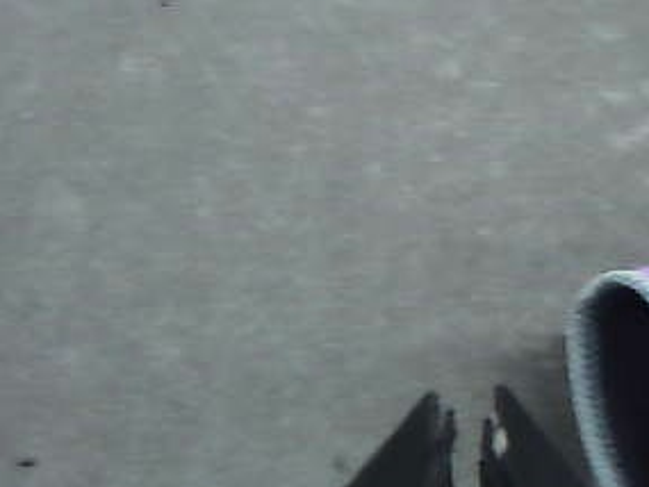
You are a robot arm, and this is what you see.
A string stretched from the spot at pixel 627,308 to the spot at pixel 472,246 would measure 8 cm.
A string stretched from the spot at pixel 379,21 to the spot at pixel 572,324 would measure 23 cm.
A string stretched from the spot at pixel 477,440 to the spot at pixel 60,417 would measure 18 cm.
Depth comparison of the spot at pixel 379,21 and the spot at pixel 627,308: the farther is the spot at pixel 379,21.
Judging by eye, the spot at pixel 572,324 is 25 cm from the camera.
The spot at pixel 477,440 and the spot at pixel 60,417 differ in depth, and the closer of them is the spot at pixel 477,440.
Seen from the camera, the spot at pixel 160,303 lies at a depth of 31 cm.
